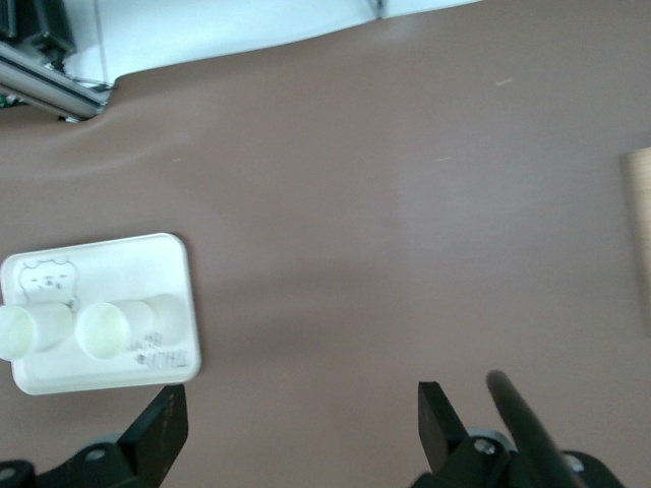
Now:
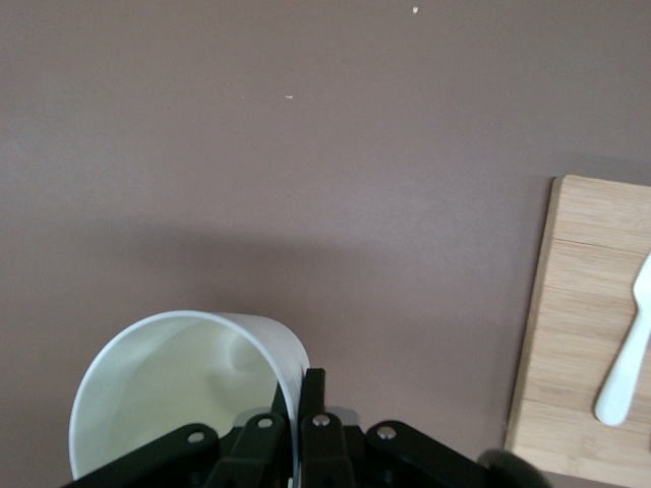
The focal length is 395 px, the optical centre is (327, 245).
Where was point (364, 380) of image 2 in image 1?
[547, 313]
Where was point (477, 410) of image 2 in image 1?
[627, 310]
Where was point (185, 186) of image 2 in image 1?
[398, 231]
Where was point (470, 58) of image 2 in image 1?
[548, 100]
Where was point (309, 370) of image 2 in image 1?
on the gripper
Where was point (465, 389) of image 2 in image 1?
[614, 300]
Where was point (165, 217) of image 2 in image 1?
[392, 253]
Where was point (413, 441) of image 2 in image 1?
on the gripper
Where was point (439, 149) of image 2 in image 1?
[548, 160]
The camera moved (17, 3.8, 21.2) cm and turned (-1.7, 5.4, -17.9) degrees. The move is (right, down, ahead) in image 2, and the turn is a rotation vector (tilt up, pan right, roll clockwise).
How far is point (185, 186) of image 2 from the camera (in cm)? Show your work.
Same point in image 1: (398, 231)
Lens distortion: small
Without the rotation = (398, 231) rotated by (1.7, -5.4, 17.9) degrees = (363, 236)
Parallax in x = 363 - 185 = 178 px
Pixels from centre = 363 - 327 = 36 px
Depth = (focal length · move right - pixels from centre · move ahead) / parallax = (395 · 17 - 36 · 21.2) / 178 = (6715 - 763.2) / 178 = 5951.8 / 178 = 33.4 cm
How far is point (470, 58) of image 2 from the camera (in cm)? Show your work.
Same point in image 1: (548, 100)
Lens distortion: small
Without the rotation = (548, 100) rotated by (1.7, -5.4, 17.9) degrees = (537, 161)
Parallax in y = 161 - 58 = 103 px
Pixels from centre = 161 - 245 = -84 px
Depth = (focal length · move down - pixels from centre · move ahead) / parallax = (395 · 3.8 - (-84) · 21.2) / 103 = (1501 - (-1780.8)) / 103 = 3281.8 / 103 = 31.9 cm
